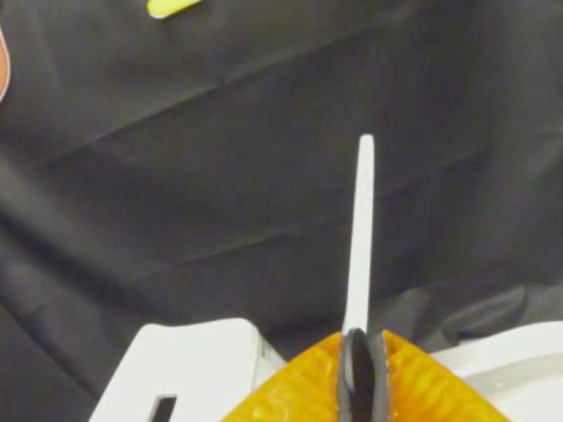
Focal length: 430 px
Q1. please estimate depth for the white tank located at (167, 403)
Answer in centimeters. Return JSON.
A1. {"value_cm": 43.5}

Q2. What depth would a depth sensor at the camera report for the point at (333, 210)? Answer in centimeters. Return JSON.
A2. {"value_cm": 98.5}

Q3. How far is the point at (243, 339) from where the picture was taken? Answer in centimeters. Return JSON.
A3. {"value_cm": 52.6}

